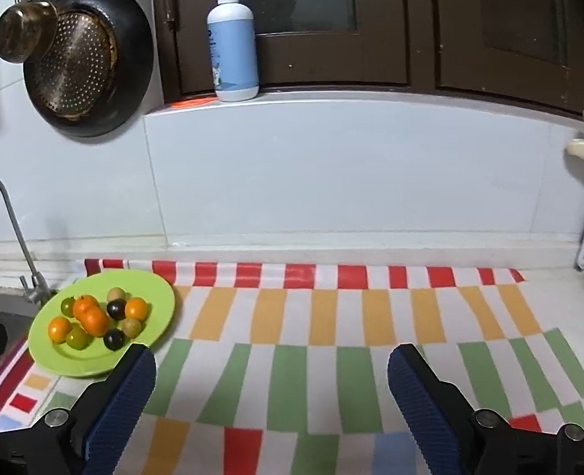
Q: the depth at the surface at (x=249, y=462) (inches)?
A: 9.7 inches
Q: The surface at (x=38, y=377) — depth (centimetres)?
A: 31.0 centimetres
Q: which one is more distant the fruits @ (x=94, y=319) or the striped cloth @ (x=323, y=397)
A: the fruits
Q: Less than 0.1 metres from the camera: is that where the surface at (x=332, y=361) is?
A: no
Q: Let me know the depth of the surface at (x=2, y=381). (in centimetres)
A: 29.3 centimetres
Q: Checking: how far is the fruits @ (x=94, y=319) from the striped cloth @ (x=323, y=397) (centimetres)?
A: 28.4 centimetres
